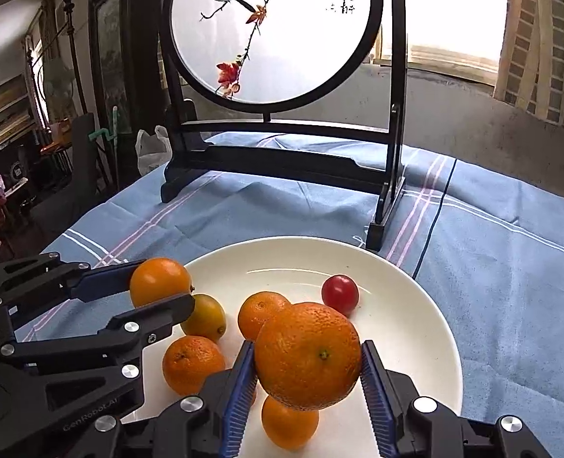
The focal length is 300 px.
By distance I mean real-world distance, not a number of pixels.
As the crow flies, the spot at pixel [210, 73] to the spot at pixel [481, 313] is 43.3 centimeters.
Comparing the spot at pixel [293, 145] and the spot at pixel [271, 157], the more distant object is the spot at pixel [293, 145].
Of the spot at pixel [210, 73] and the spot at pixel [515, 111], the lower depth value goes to the spot at pixel [210, 73].
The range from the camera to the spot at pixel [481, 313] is 22.0 centimeters.
